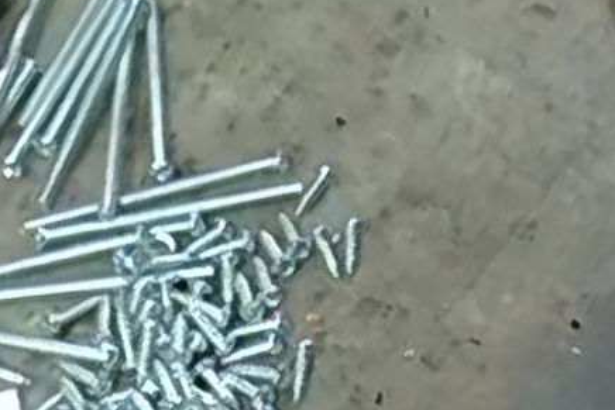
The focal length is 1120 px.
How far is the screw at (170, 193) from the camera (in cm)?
26.8
